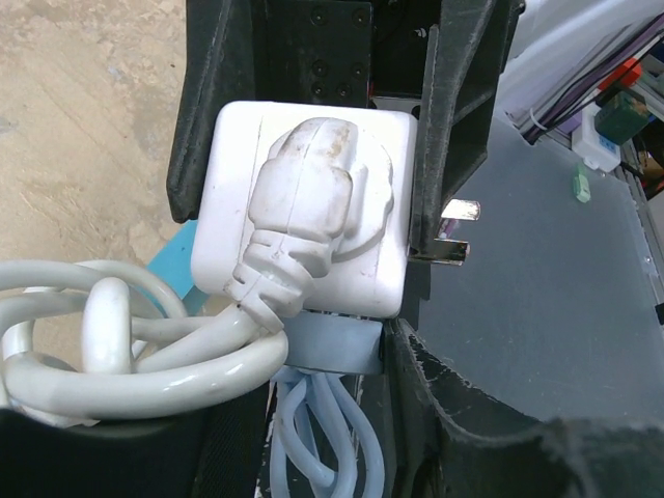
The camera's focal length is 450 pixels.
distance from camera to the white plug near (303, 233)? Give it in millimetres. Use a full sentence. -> Looking through the camera, the white plug near (303, 233) is about 87 mm away.
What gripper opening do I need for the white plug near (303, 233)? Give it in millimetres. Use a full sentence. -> The white plug near (303, 233) has a width of 51 mm.
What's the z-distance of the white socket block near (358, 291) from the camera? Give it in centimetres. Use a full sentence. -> The z-distance from the camera to the white socket block near (358, 291) is 10.3 cm.
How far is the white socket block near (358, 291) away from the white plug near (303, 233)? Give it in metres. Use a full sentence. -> The white socket block near (358, 291) and the white plug near (303, 233) are 0.023 m apart.
